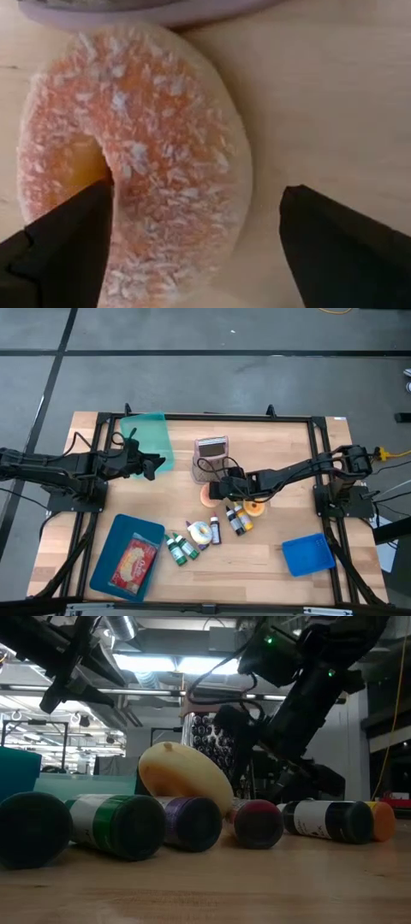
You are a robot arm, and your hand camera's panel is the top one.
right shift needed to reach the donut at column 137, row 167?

No.

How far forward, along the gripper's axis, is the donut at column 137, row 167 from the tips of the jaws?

~0.7 centimetres.

